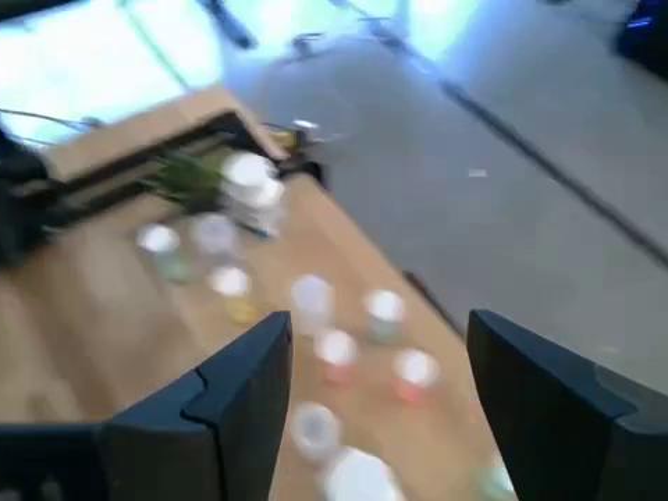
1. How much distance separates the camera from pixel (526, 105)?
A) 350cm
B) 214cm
B
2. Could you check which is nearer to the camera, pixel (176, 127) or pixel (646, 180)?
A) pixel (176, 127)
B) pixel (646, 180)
A
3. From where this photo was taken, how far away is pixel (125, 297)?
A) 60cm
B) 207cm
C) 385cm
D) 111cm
A
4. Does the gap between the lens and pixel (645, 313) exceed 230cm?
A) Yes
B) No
B
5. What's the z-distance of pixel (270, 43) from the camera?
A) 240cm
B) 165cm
A
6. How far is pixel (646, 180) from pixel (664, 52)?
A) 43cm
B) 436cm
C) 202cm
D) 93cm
D
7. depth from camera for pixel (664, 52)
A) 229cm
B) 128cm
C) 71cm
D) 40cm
A
